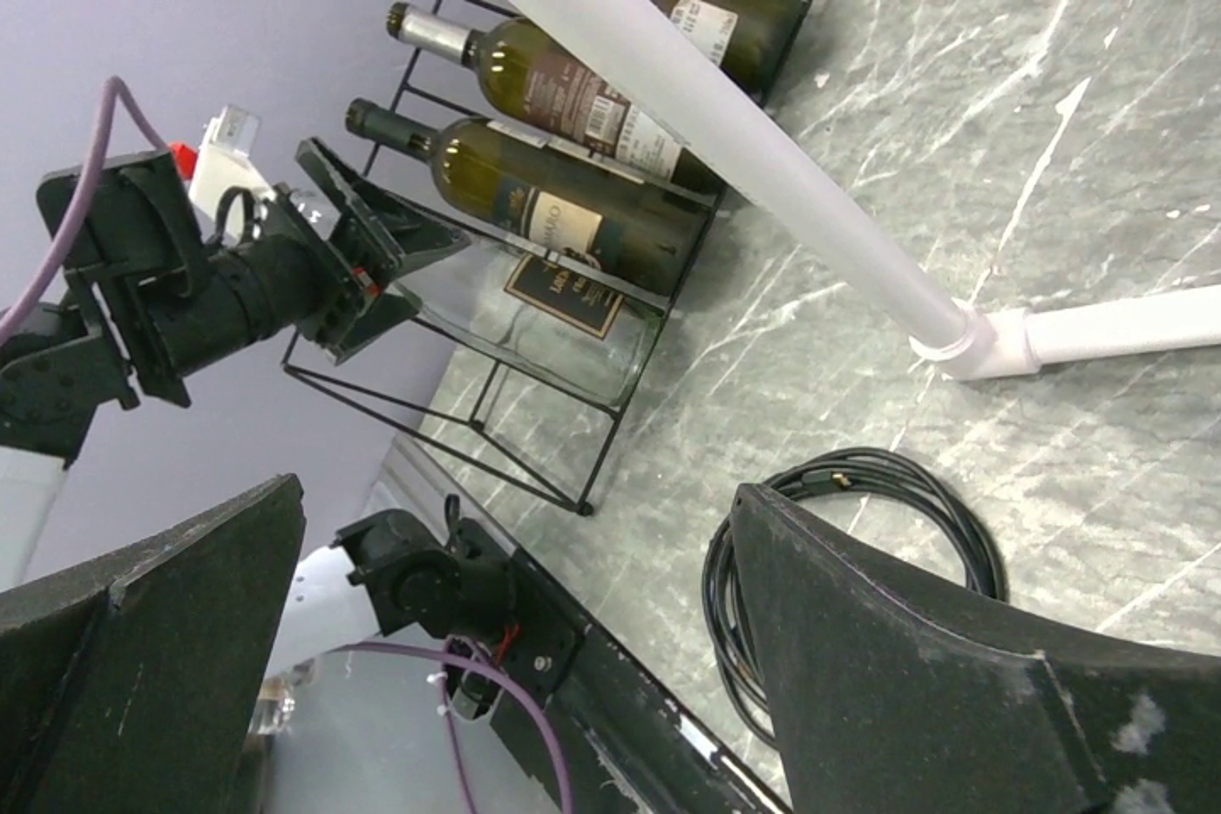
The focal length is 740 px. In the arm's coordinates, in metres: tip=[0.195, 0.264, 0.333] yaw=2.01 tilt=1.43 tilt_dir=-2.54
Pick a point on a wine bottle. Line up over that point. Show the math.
Wine bottle: at (585, 211)
Going straight down, the gripper lands at: (1057, 661)
Error right in the picture ≈ -0.175 m
Error up in the picture ≈ 0.319 m
Picture right, in the arm's axes = (cos(yaw), sin(yaw)) = (cos(2.01), sin(2.01)) = (-0.425, 0.905)
Picture up, in the arm's axes = (-sin(yaw), cos(yaw)) = (-0.905, -0.425)
Move = error right × picture right + error up × picture up = -0.175 × (-0.425, 0.905) + 0.319 × (-0.905, -0.425) = (-0.214, -0.294) m
Goal = tip + move = (0.195, 0.264) + (-0.214, -0.294) = (-0.019, -0.030) m
Length of the move = √((-0.214)² + (-0.294)²) = 0.364 m
Lined up before moving (within 0.02 m)? 0.364 ≥ 0.02, so no
